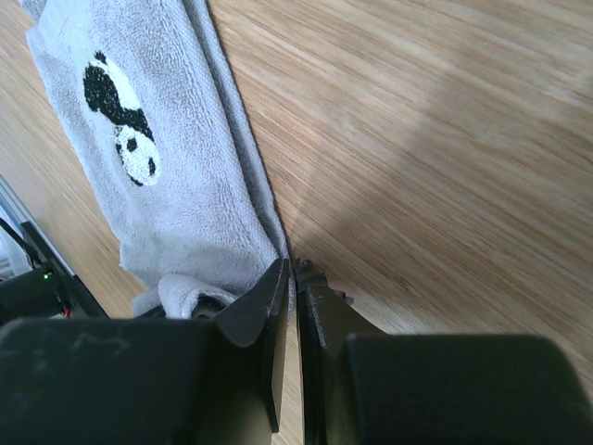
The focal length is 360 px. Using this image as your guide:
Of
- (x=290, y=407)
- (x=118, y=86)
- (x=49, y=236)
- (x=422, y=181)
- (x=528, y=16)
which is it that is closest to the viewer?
(x=528, y=16)

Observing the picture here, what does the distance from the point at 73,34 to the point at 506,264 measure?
0.219 metres

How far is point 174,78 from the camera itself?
0.147m

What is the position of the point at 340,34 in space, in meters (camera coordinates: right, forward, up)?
(0.013, 0.106, 0.055)

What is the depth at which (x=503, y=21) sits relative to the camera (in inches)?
3.16

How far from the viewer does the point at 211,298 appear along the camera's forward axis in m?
0.172

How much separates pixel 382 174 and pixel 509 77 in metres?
0.042

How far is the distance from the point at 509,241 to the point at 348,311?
47 mm

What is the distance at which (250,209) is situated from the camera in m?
0.149

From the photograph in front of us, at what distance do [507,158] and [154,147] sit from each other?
0.479ft

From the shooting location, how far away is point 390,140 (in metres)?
0.107

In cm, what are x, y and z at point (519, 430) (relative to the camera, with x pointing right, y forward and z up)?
(1.8, 2.9, -1.7)

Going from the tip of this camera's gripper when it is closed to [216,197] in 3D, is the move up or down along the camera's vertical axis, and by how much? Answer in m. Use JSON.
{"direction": "up", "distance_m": 0.029}

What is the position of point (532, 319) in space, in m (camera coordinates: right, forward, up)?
(0.064, 0.099, -0.027)

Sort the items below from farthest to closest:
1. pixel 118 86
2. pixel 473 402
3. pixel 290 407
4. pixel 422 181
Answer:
1. pixel 290 407
2. pixel 118 86
3. pixel 422 181
4. pixel 473 402

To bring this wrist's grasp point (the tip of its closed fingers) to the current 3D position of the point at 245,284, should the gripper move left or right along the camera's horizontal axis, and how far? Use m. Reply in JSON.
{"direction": "left", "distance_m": 0.022}

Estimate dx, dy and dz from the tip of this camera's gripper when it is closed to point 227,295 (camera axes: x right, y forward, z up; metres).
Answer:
(-0.030, 0.020, -0.016)

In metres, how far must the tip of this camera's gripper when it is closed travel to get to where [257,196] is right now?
0.032

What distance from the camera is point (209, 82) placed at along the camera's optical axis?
140mm

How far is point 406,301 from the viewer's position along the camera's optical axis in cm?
12.4

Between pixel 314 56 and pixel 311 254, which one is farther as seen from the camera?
pixel 311 254

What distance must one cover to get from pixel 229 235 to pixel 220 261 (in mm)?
19

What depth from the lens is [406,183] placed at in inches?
4.29

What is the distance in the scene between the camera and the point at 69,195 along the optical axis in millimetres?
328

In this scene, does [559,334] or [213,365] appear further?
[559,334]

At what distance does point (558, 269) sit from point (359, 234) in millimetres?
58

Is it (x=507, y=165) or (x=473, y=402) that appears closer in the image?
(x=473, y=402)
